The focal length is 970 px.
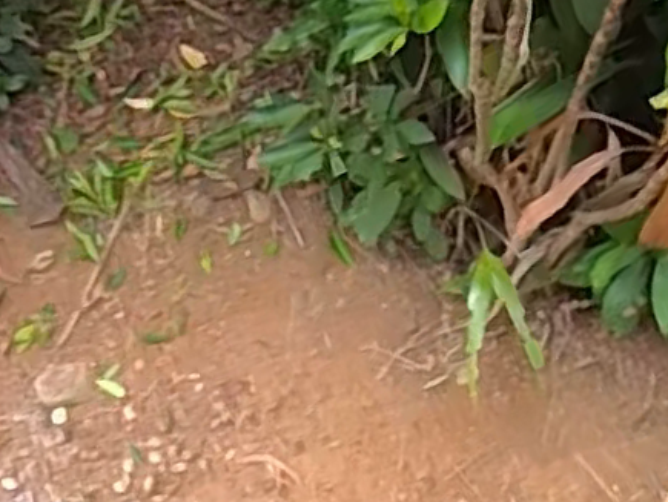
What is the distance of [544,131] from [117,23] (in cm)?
83.2

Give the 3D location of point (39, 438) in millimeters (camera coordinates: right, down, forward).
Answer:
(-418, 263, 1407)

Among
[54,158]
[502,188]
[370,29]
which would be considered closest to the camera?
[370,29]

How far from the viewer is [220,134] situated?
1.56 metres

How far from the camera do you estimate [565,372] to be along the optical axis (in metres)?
1.41

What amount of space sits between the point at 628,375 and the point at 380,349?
1.185 ft

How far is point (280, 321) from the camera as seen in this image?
1.47 meters

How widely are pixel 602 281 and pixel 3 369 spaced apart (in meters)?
0.86

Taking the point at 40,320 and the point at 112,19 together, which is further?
the point at 112,19

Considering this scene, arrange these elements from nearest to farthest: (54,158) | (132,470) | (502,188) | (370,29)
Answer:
(370,29), (502,188), (132,470), (54,158)

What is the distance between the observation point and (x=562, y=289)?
1421 mm

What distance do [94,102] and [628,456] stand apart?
3.263 ft

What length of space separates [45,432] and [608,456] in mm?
798

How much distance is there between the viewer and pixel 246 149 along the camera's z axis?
1.55 m

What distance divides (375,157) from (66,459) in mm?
605

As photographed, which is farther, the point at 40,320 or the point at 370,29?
the point at 40,320

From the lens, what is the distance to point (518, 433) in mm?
1392

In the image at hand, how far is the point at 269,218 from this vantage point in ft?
4.99

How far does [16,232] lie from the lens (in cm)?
149.8

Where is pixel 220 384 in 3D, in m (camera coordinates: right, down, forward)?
(-0.166, 0.193, 1.442)

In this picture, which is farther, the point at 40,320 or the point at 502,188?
the point at 40,320

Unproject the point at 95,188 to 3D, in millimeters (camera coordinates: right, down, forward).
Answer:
(-375, -101, 1536)

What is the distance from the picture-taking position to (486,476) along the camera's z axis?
4.518 ft
